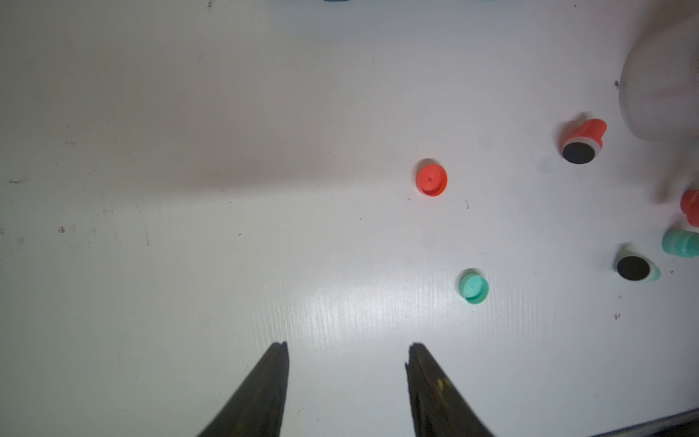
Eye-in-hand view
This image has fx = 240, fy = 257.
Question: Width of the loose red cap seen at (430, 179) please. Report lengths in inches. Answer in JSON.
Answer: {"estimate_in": 1.1}

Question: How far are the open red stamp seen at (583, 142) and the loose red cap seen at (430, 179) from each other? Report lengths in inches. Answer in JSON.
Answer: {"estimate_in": 5.4}

